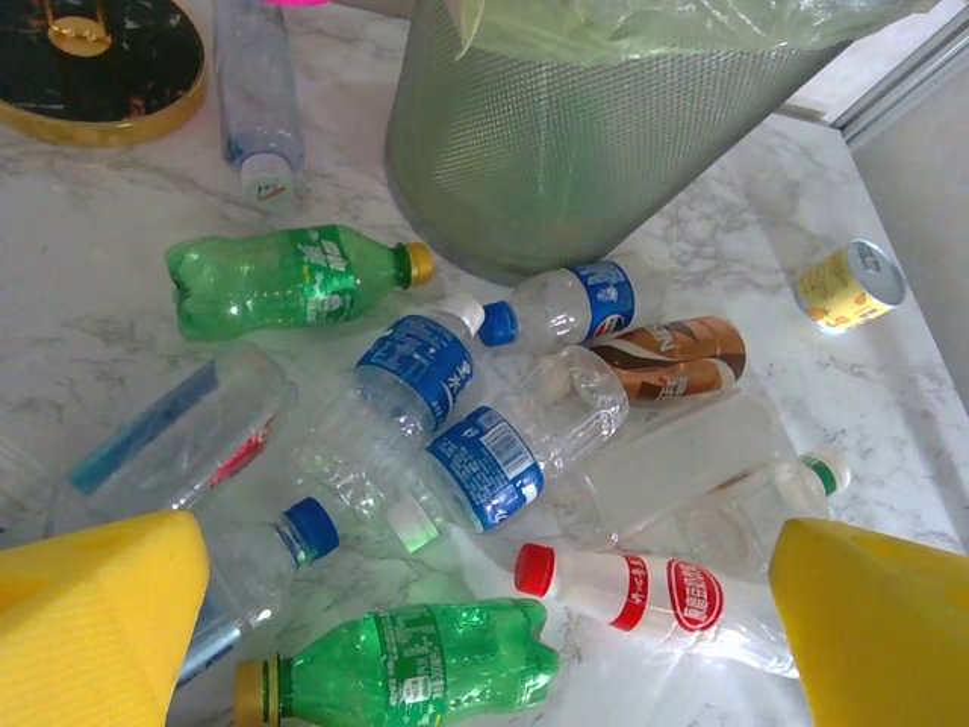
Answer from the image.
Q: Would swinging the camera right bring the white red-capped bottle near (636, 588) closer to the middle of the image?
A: yes
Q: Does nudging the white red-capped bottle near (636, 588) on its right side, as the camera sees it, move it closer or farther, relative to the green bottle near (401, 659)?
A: closer
